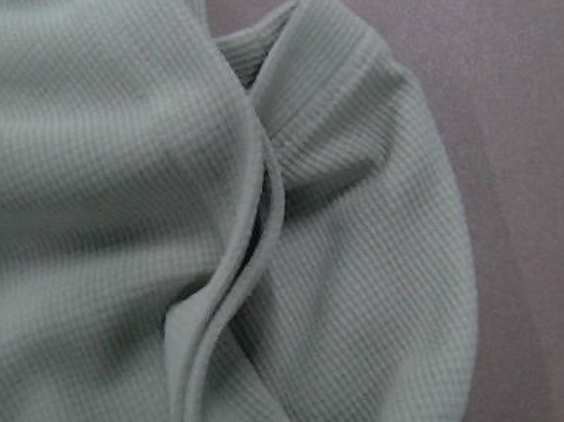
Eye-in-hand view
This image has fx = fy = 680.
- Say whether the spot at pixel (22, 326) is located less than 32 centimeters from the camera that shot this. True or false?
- true
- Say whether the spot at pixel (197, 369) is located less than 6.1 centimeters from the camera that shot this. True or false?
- false
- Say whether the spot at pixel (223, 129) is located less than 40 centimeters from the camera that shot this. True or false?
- true
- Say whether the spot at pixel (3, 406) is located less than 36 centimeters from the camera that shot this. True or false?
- true
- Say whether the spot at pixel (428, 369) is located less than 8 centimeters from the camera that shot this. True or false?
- false
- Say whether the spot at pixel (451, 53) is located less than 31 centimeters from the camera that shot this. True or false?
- true
